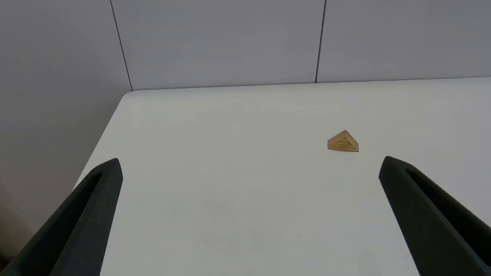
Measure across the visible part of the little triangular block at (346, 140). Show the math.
Actual size ≈ 4.1 cm
Opposite edges: (330, 139), (356, 141)
Size in pixels = sqrt((356 - 330)^2 + (141 - 139)^2) = 26 px
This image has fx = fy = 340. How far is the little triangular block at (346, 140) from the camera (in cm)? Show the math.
Depth = focal length * actual size / size in pixels = 340 * 4.1 / 26 = 53.6 cm
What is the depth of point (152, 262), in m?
0.390
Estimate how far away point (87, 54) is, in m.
0.684
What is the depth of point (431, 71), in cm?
71.0
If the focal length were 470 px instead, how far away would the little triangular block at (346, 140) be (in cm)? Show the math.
Depth = focal length * actual size / size in pixels = 470 * 4.1 / 26 = 74.1 cm
